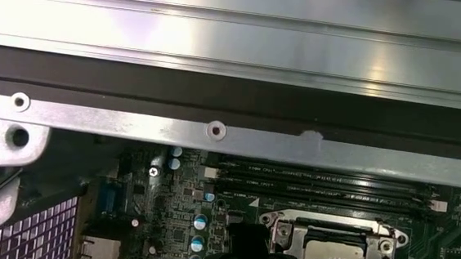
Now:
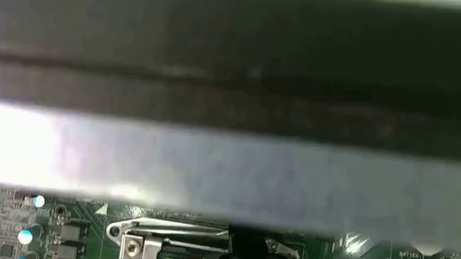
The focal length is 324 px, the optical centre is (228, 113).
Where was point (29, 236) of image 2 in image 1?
[203, 223]
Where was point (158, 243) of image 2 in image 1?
[305, 229]
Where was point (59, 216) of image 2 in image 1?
[220, 207]
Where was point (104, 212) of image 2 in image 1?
[256, 205]
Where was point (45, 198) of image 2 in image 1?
[210, 193]
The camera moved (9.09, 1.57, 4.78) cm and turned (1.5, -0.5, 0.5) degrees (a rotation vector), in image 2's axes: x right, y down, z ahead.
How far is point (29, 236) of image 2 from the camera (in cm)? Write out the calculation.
Same point in image 1: (203, 223)
Lens distortion: small
With the camera's turn undone = (203, 223) rotated by (-1.5, 0.5, -0.5) degrees = (207, 233)
Shift in x = 207 - 29 = 178 px
Pixels from centre = 207 - 228 = -21 px
Depth = (focal length · move right - pixels from centre · move ahead) / shift = (324 · 9.09 - (-21) · 4.78) / 178 = (2945.16 - (-100.38)) / 178 = 3045.54 / 178 = 17.1 cm
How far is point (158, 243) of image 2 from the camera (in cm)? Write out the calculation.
Same point in image 1: (305, 229)
Lens distortion: small
With the camera's turn undone = (305, 229) rotated by (-1.5, 0.5, -0.5) degrees = (310, 238)
Shift in x = 310 - 158 = 152 px
Pixels from centre = 310 - 228 = 82 px
Depth = (focal length · move right - pixels from centre · move ahead) / shift = (324 · 9.09 - 82 · 4.78) / 152 = (2945.16 - 391.96) / 152 = 2553.2 / 152 = 16.8 cm
